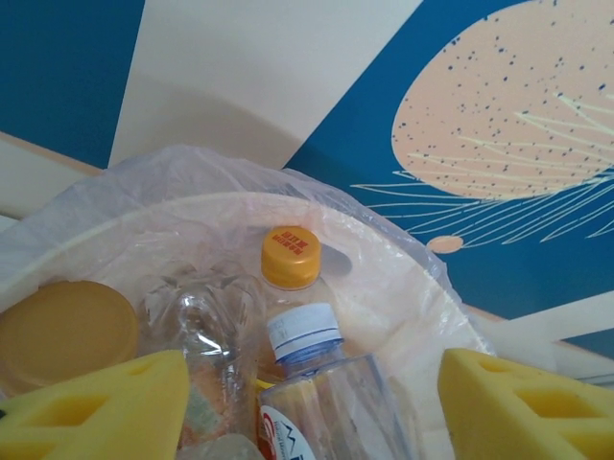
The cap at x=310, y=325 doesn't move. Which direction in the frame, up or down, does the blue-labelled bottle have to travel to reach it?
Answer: up
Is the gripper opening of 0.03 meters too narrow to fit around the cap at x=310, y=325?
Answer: no
